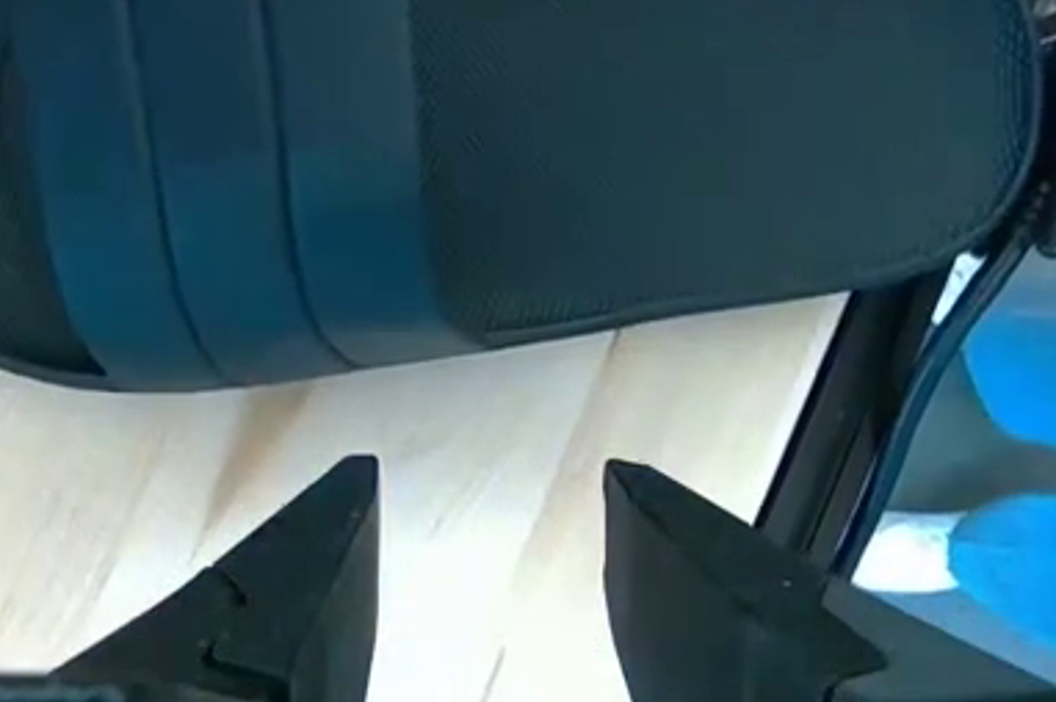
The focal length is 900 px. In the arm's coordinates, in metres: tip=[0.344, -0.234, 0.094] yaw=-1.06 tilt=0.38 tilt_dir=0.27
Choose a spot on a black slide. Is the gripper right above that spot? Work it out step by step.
Black slide: pixel (261, 120)
Spot straight below the gripper: (428, 436)
Error right in the picture ≈ -0.034 m
Error up in the picture ≈ 0.058 m
Picture right, in the arm's axes = (cos(yaw), sin(yaw)) = (cos(-1.06), sin(-1.06)) = (0.489, -0.872)
Picture up, in the arm's axes = (-sin(yaw), cos(yaw)) = (0.872, 0.489)
Move = error right × picture right + error up × picture up = -0.034 × (0.489, -0.872) + 0.058 × (0.872, 0.489) = (0.034, 0.058) m
Target = tip + move = (0.344, -0.234) + (0.034, 0.058) = (0.378, -0.176) m
Length of the move = √(0.034² + 0.058²) = 0.067 m
Lined up (within 0.02 m)? 0.067 ≥ 0.02, so no
